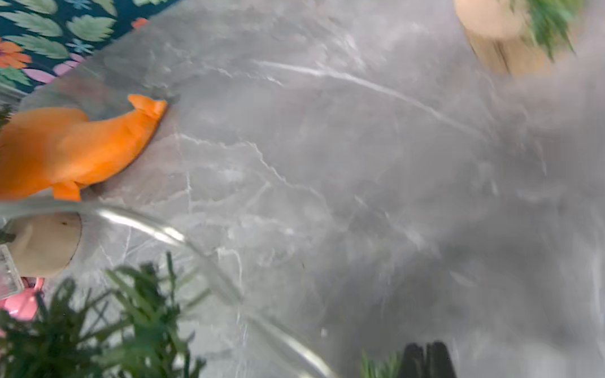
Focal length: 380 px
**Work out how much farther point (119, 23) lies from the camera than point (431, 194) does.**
446 millimetres.

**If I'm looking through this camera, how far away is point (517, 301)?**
231 millimetres.

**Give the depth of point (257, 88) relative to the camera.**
472 millimetres.

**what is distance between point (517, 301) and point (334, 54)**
290 millimetres.

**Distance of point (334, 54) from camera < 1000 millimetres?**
Yes.

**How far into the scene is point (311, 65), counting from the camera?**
422 millimetres.

